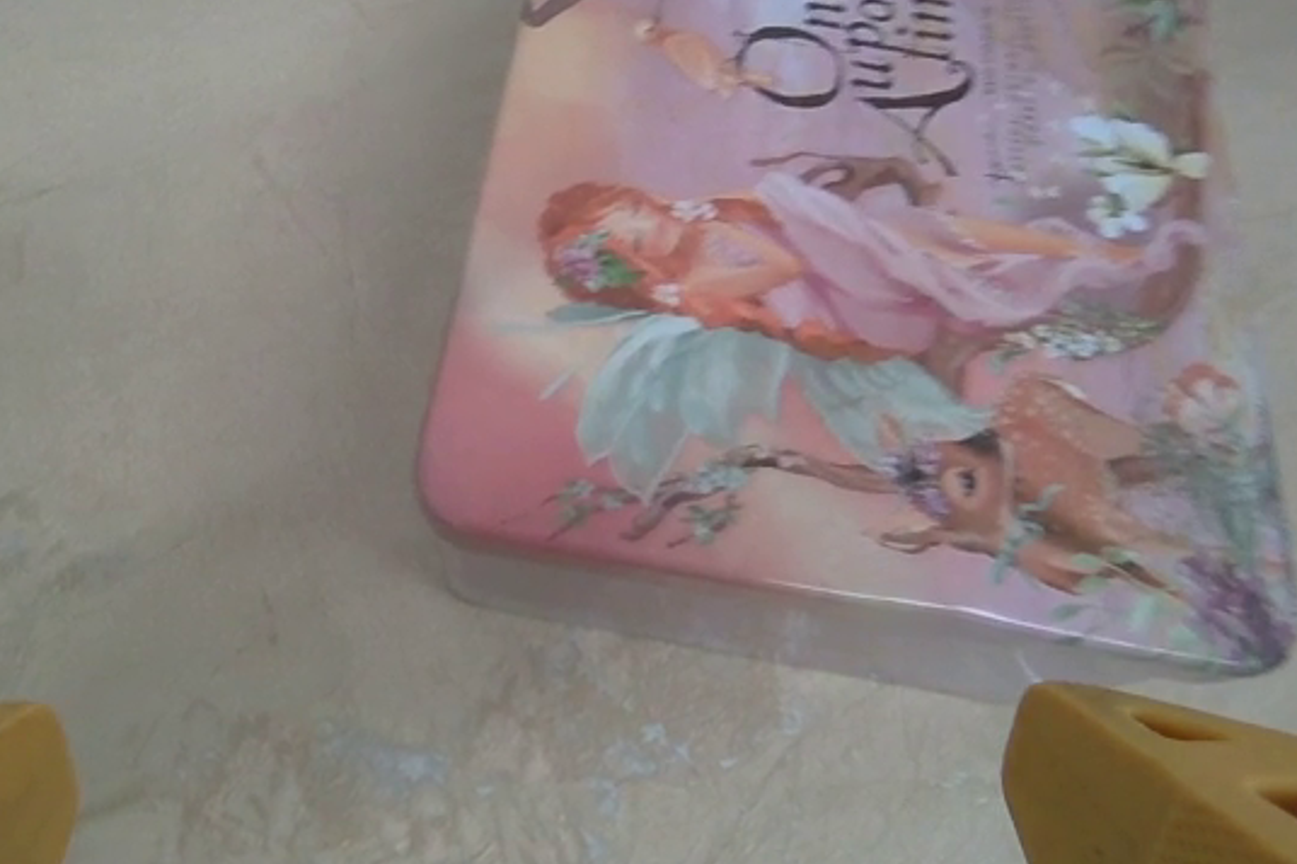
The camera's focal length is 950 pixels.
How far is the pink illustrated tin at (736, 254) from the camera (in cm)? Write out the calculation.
Actual span ≈ 17.8 cm
Edges: (468, 254), (1225, 254)
Span in pixels = 1225 - 468 = 757 px
Depth = focal length × actual span / span in pixels = 950 × 17.8 / 757 = 22.3 cm
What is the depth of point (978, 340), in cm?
20.9
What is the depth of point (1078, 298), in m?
0.21
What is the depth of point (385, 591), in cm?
26.5
